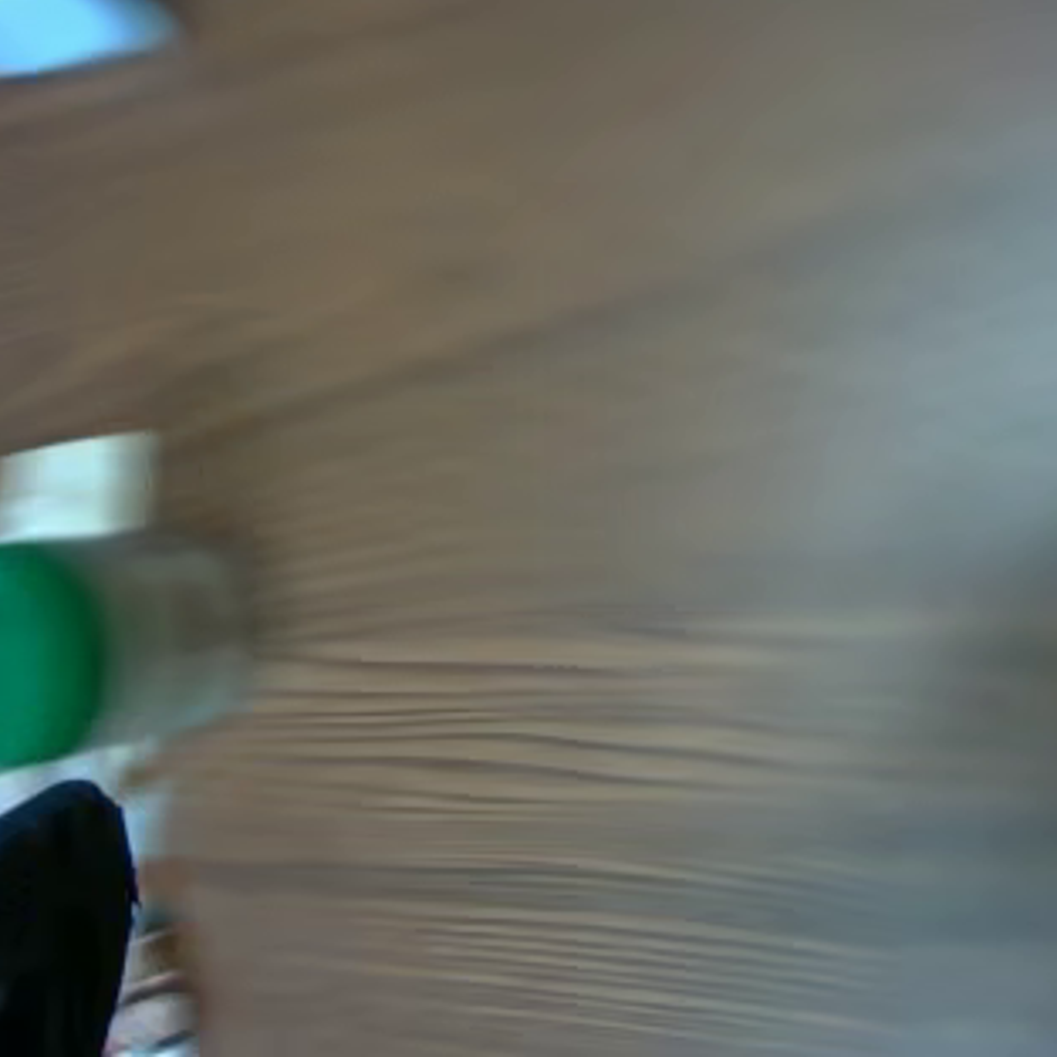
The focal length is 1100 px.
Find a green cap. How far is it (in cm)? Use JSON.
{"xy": [15, 680], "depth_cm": 30.0}
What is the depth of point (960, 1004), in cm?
29.0
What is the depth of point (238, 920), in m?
0.374
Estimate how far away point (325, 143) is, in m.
0.374
